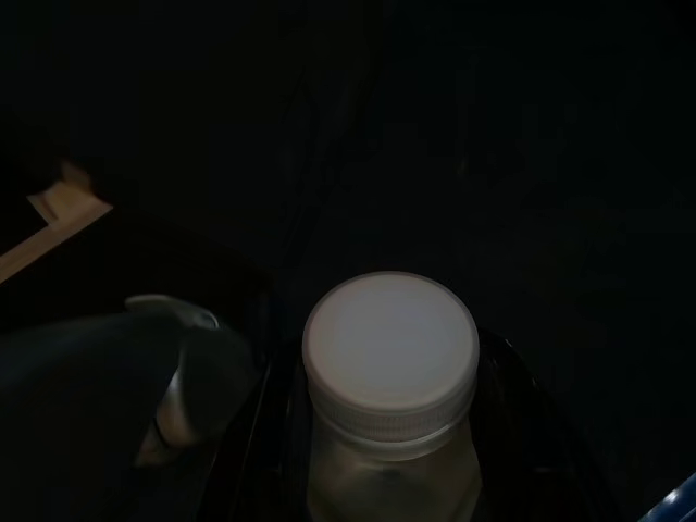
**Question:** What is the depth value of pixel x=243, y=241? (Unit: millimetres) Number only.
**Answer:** 576

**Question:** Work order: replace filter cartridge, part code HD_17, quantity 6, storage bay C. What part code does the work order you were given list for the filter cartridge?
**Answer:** HD_17

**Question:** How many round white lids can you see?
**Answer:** Just one

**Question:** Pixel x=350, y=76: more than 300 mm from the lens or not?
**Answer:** yes

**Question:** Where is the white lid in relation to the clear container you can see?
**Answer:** The white lid is on top of the clear container.

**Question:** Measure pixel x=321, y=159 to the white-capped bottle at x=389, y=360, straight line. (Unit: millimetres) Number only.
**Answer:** 528

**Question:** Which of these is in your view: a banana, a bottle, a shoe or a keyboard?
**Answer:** Bottle

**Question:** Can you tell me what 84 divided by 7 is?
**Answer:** 12

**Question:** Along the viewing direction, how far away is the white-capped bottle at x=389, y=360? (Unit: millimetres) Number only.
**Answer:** 80

